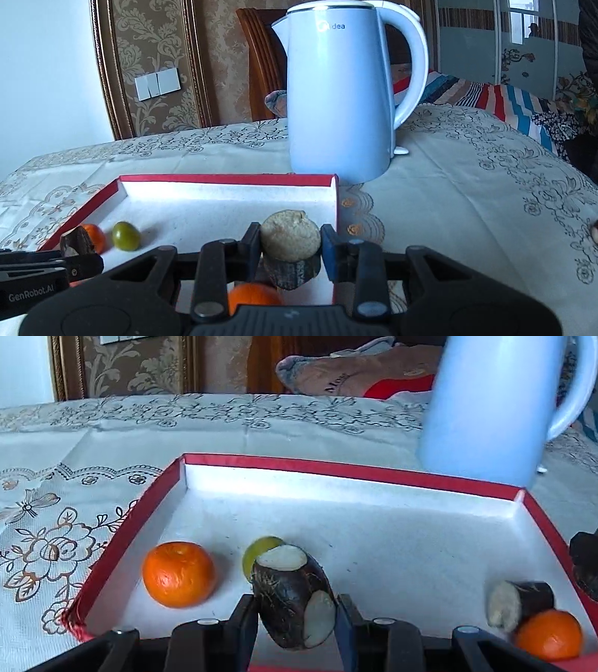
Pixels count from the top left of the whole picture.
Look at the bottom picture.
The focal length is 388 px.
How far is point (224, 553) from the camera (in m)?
0.265
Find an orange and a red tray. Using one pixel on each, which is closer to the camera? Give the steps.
Orange: at (179, 573), depth ≈ 20.7 cm
Red tray: at (403, 475), depth ≈ 31.6 cm
Comparison: 20.7 < 31.6
Closer to the camera: orange
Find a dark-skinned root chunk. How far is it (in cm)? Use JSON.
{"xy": [294, 603], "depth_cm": 13.5}
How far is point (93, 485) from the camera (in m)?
0.332
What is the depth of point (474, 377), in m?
0.335
